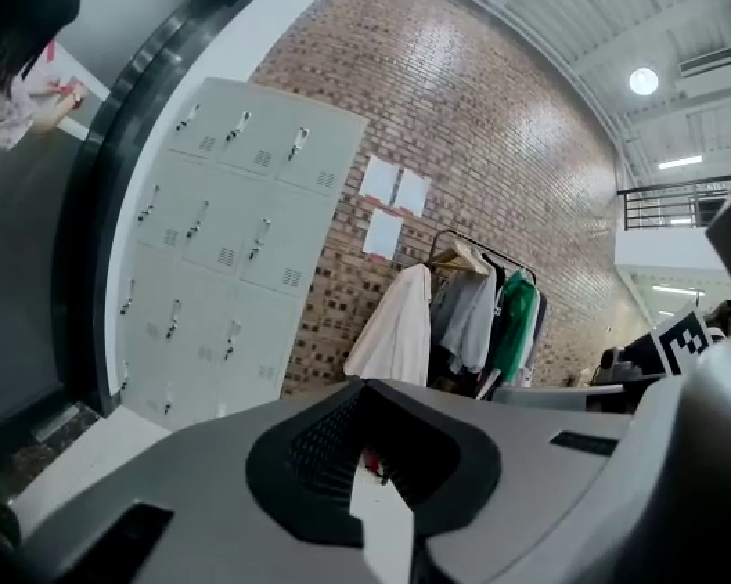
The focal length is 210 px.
how far behind point x=296, y=295, depth-wise, is point x=557, y=251? 976 millimetres.
Which is nearer in depth, point x=319, y=381 or point x=190, y=188? Point x=190, y=188.
what depth is point x=453, y=314 at 1181 millimetres.
